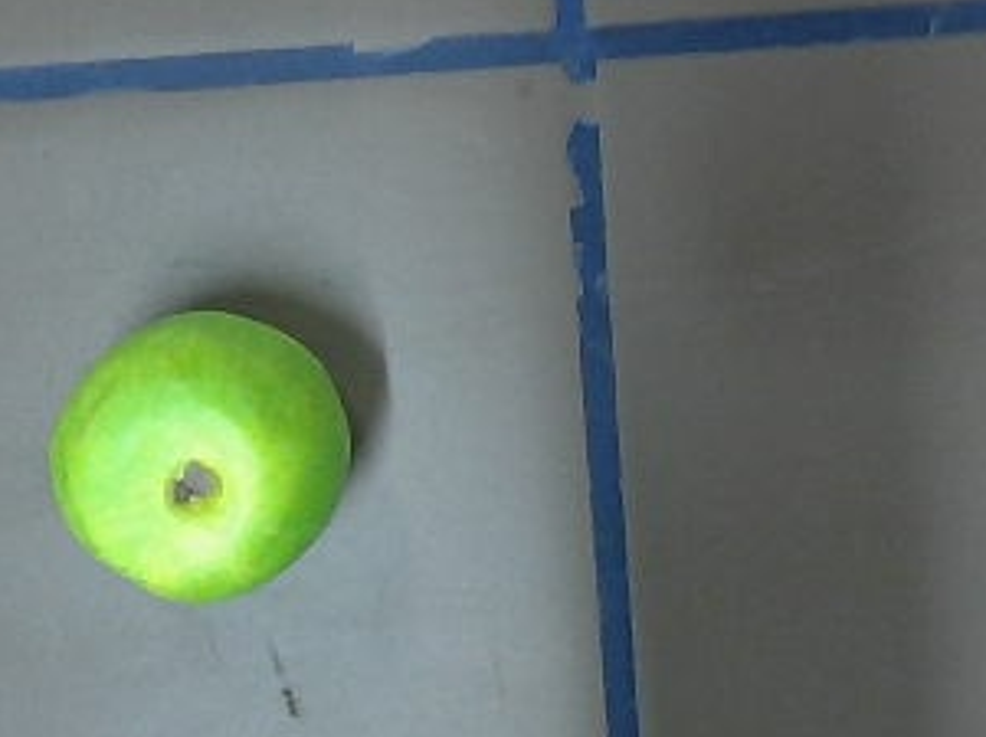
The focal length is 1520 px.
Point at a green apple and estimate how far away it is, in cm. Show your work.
Pixel: (198, 456)
Opposite edges: (100, 557), (306, 351)
Size in the image = sqrt((306 - 100)^2 + (557 - 351)^2) = 291 px
Real size ≈ 7.7 cm
Distance from the camera = focal length * real size / size in the image = 1520 * 7.7 / 291 = 40.2 cm
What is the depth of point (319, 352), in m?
0.452
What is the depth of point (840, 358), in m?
0.451
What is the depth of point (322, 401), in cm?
41.4
